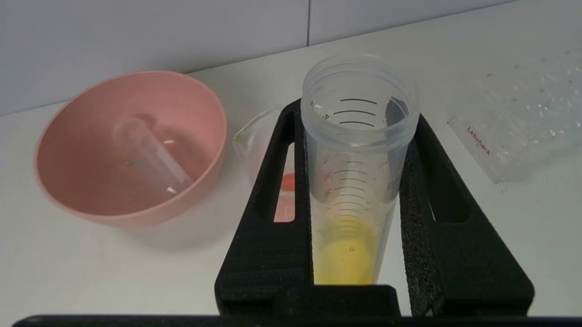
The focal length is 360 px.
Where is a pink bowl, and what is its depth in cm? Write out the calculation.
Location: (91, 181)
Edges: (42, 132), (222, 162)
Apparent size = √((222 - 42)² + (162 - 132)²) = 182 px
Actual size ≈ 14.8 cm
Distance = focal length · actual size / apparent size = 360 · 14.8 / 182 = 29.3 cm
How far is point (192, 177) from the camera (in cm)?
35.3
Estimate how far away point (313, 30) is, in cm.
47.5
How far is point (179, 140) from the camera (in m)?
0.371
